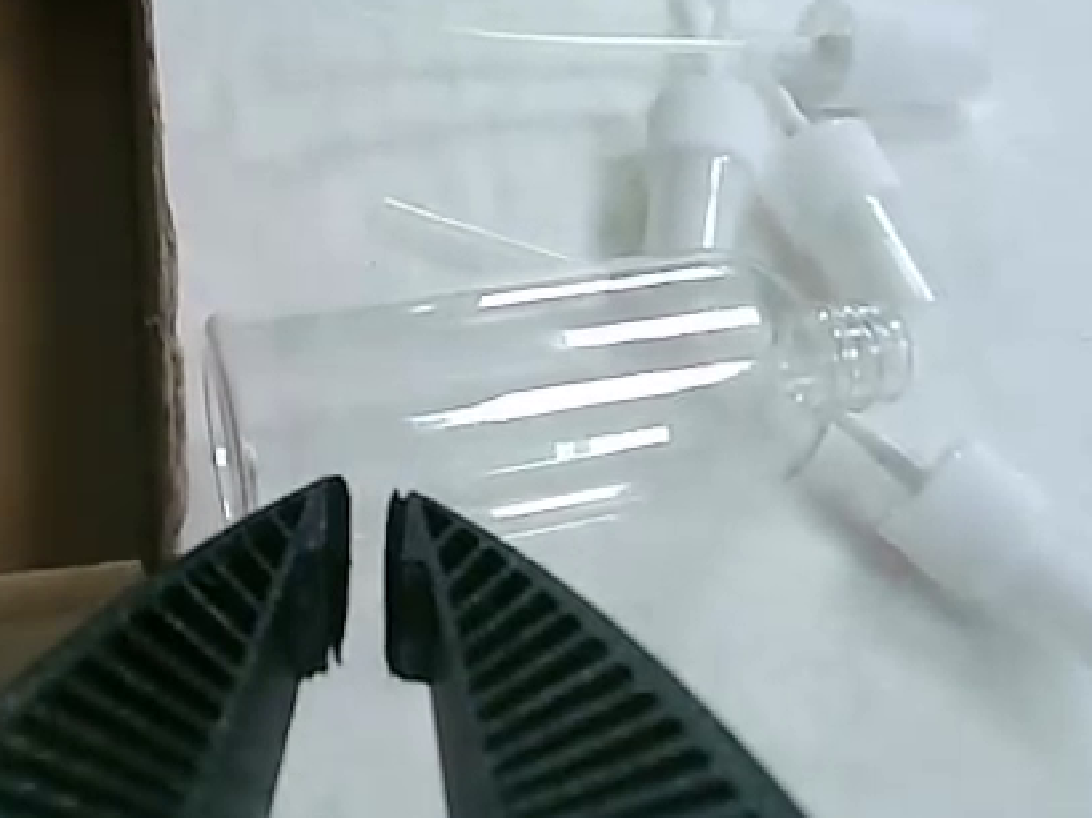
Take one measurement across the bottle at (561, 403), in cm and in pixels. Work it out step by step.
Real size: about 13.0 cm
Opposite edges: (214, 447), (909, 359)
Size in the image = sqrt((909 - 214)^2 + (447 - 359)^2) = 701 px
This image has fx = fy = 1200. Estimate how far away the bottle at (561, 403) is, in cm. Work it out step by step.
Depth = focal length * real size / size in the image = 1200 * 13.0 / 701 = 22.3 cm
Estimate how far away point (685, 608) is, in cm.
19.9
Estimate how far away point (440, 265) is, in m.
0.23
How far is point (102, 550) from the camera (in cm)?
19.0
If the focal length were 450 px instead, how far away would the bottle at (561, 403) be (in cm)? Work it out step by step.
Depth = focal length * real size / size in the image = 450 * 13.0 / 701 = 8.3 cm
